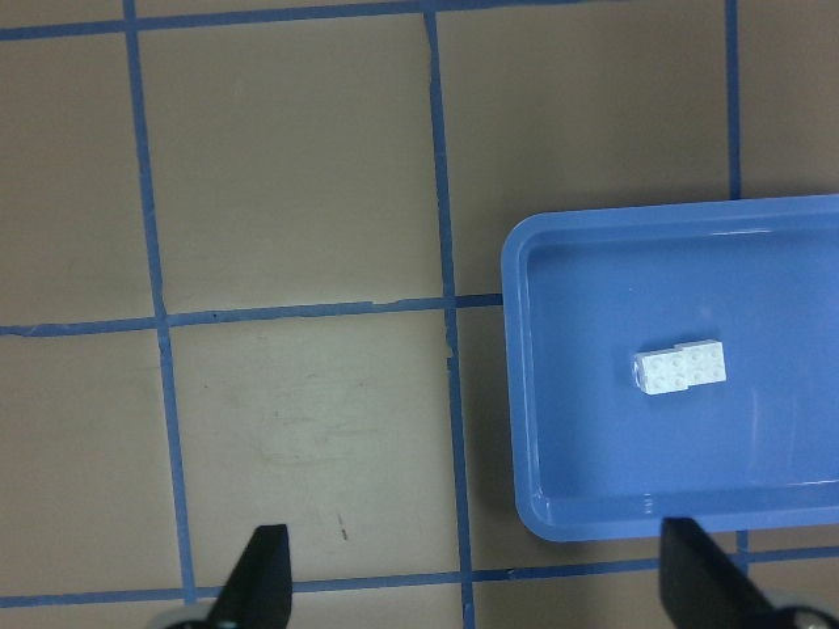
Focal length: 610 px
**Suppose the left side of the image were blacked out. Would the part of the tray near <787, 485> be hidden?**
no

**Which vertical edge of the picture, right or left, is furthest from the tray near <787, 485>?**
left

